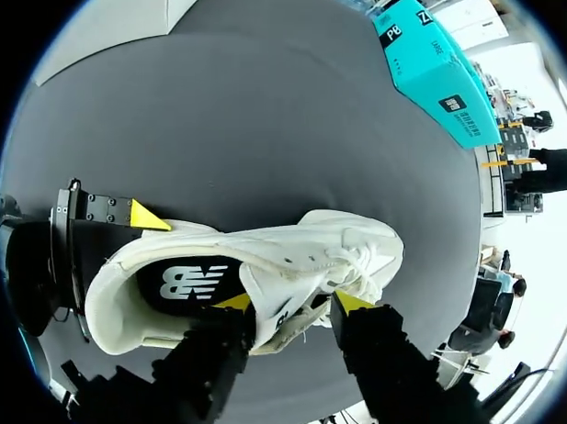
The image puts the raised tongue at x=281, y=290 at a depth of 90 mm.
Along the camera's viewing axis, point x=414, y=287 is 277 mm out.
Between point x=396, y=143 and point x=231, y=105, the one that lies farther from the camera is point x=396, y=143.
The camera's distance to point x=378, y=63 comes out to 261 mm.
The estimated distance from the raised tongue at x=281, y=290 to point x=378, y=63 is 416 mm.
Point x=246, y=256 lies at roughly 89 mm from the camera.
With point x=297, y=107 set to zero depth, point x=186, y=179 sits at -38 mm.
